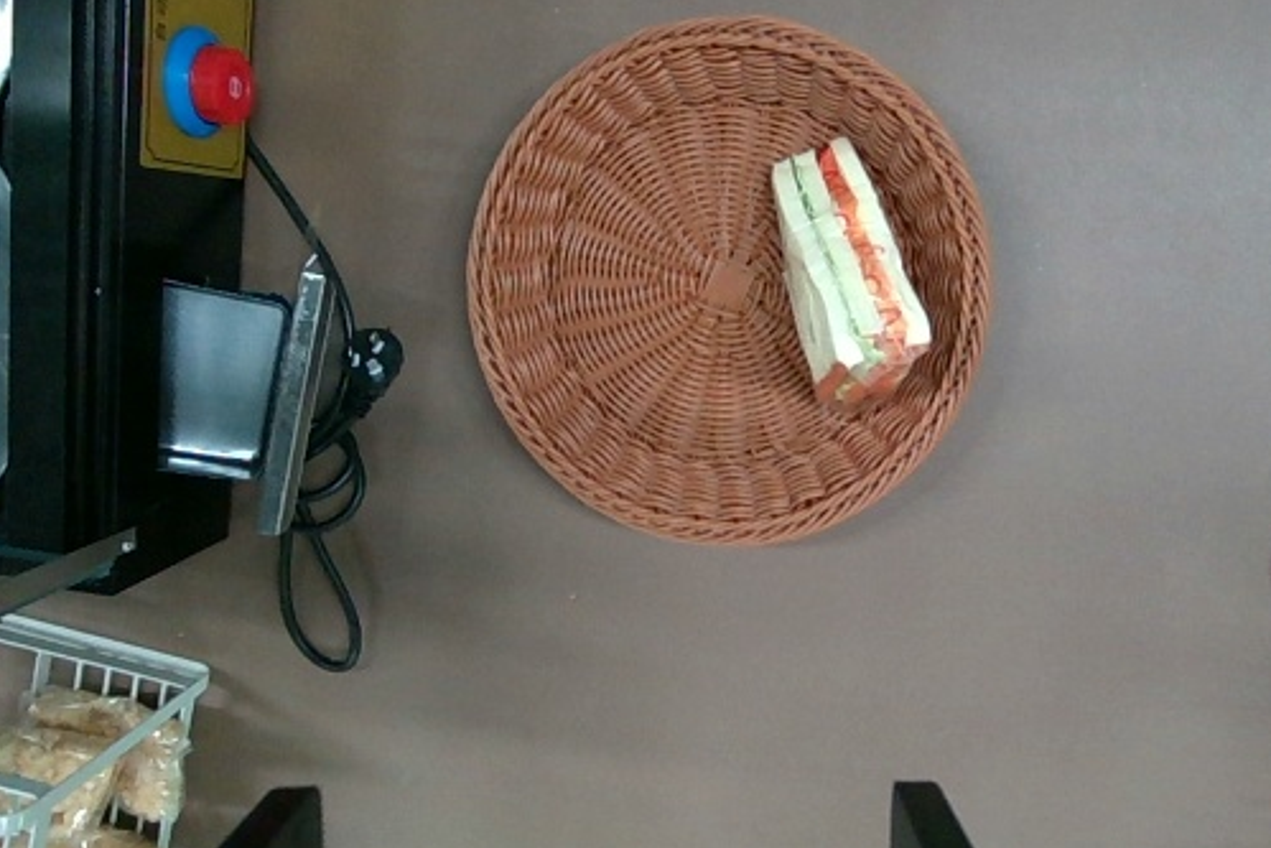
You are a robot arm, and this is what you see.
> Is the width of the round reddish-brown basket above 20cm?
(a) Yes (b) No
(a) Yes
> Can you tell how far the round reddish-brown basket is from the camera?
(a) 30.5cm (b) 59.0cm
(b) 59.0cm
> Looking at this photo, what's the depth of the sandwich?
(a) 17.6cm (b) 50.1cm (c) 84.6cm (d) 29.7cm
(b) 50.1cm
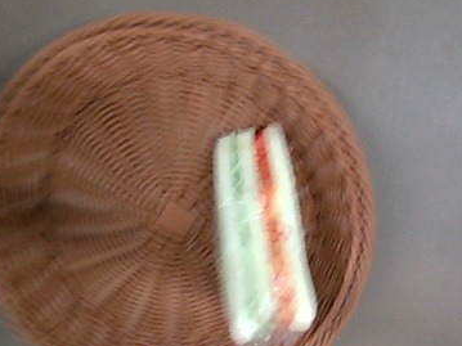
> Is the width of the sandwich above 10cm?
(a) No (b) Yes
(a) No
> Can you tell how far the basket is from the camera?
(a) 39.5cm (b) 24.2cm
(a) 39.5cm
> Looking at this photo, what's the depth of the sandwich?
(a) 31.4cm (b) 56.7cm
(a) 31.4cm
